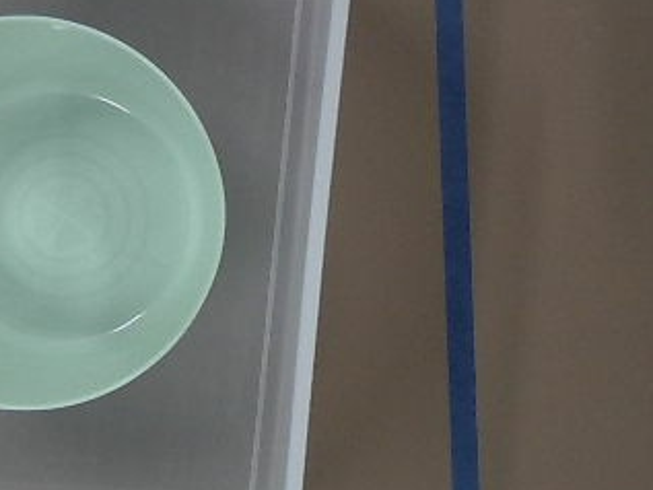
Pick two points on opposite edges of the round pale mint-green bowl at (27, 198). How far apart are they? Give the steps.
Physical span ≈ 12.0 cm
Opposite edges: (25, 17), (25, 408)
Apparent span = 408 - 17 = 391 px
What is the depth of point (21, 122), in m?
0.34
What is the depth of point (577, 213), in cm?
34.9
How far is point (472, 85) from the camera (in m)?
0.35
